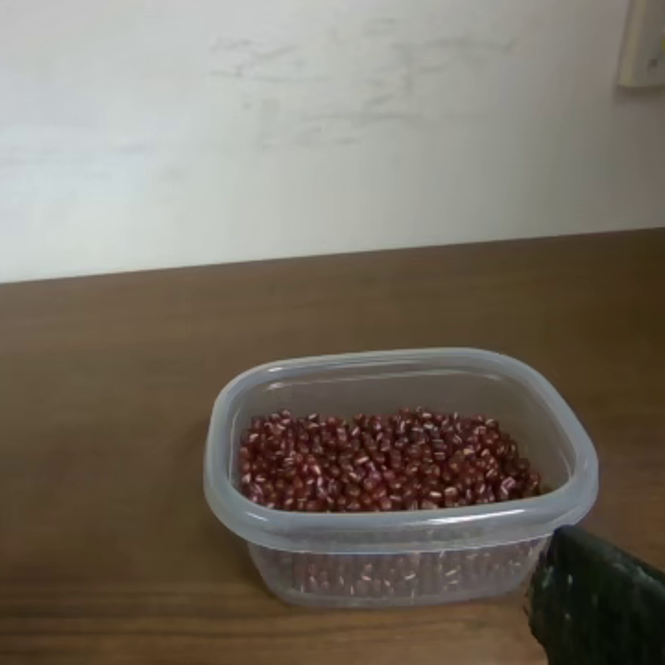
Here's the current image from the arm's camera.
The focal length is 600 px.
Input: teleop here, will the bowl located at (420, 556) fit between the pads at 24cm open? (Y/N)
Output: Y
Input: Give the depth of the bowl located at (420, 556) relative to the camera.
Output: 23.5cm
